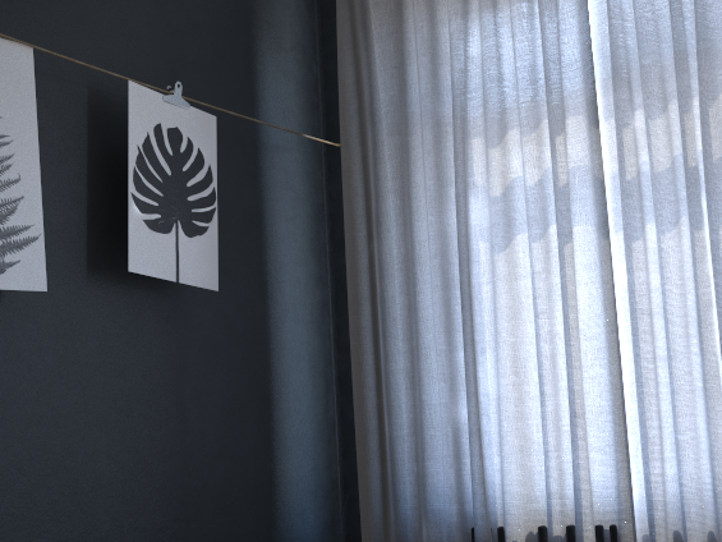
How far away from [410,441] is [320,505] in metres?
0.46

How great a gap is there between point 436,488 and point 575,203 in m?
1.03

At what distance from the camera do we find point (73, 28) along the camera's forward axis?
329cm

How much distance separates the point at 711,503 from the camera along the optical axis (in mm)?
3262

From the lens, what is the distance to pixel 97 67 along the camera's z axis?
3.35m

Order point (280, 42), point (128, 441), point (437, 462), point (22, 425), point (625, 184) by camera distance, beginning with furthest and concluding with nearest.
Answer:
point (280, 42)
point (437, 462)
point (625, 184)
point (128, 441)
point (22, 425)

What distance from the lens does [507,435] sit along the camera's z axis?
359cm

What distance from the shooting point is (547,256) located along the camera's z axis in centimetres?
365

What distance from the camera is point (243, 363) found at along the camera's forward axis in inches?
147

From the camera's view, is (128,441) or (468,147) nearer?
(128,441)

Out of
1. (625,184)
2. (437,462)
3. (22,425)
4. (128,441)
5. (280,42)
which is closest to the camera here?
(22,425)

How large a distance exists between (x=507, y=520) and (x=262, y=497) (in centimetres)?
81

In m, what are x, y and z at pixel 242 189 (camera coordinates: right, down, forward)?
(-0.41, -0.28, 3.87)

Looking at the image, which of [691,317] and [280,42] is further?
[280,42]

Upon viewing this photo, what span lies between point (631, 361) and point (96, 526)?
64.5 inches

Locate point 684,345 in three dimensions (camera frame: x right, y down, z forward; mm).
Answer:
(932, 219, 3332)

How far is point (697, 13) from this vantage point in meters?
3.43

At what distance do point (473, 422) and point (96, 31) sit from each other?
169 centimetres

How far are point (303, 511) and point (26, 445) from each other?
1274 millimetres

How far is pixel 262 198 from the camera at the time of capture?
3.97m

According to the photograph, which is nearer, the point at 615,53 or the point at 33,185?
the point at 33,185

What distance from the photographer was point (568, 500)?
352 centimetres

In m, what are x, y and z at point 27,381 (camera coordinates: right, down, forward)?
(-0.88, 0.29, 2.93)
